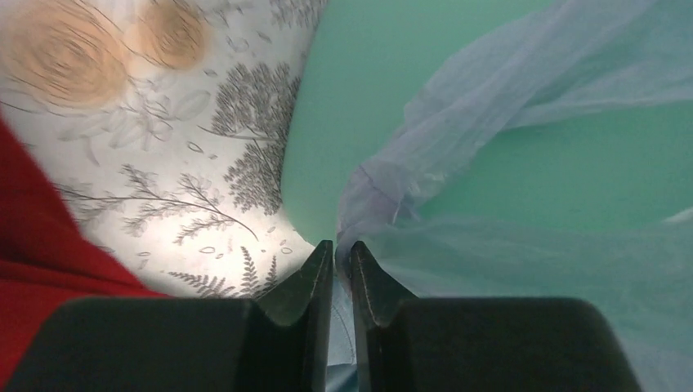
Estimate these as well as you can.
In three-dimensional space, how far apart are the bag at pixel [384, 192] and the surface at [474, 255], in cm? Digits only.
5.0

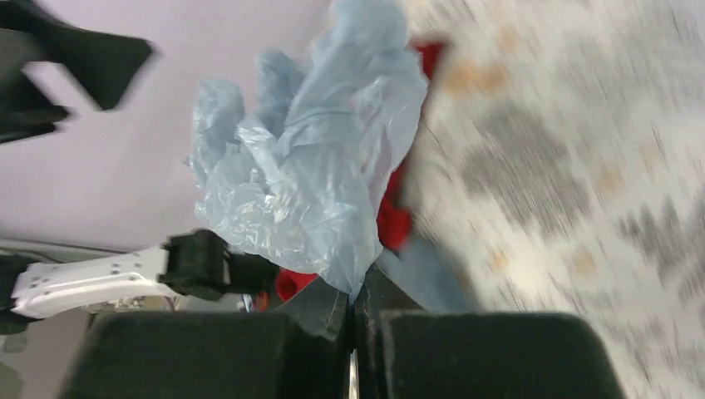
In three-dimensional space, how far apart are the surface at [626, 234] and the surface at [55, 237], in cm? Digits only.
89.2

